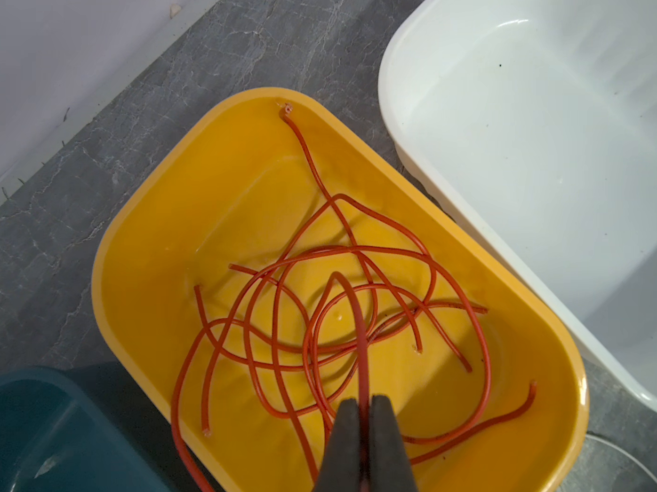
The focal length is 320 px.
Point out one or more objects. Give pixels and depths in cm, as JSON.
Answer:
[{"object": "yellow tub", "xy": [98, 277], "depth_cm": 18.8}]

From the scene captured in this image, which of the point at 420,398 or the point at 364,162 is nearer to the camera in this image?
the point at 364,162

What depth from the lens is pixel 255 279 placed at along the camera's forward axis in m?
0.23

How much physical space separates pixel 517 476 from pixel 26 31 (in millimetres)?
407

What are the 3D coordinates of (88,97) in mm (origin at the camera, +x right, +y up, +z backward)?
(-210, 123, -299)

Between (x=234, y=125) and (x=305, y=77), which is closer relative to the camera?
(x=234, y=125)

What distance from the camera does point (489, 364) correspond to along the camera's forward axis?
18.3cm

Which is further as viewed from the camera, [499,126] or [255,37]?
[255,37]

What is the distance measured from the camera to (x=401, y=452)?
0.235 feet

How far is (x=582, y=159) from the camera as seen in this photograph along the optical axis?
202 mm

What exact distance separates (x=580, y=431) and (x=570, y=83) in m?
0.21

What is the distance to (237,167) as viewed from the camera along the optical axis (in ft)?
0.74

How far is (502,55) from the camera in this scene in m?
0.22

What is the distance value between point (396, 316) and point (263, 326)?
93 mm

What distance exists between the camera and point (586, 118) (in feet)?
0.67

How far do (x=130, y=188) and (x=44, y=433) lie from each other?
17.3 centimetres

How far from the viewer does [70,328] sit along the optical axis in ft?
0.87

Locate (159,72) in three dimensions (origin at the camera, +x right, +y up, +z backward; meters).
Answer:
(-0.137, 0.134, -0.272)
